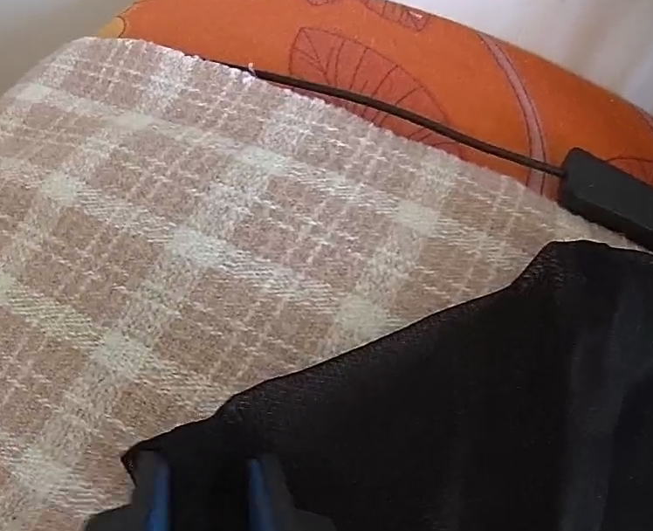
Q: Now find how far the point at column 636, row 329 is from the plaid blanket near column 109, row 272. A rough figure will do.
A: My estimate is 6 inches.
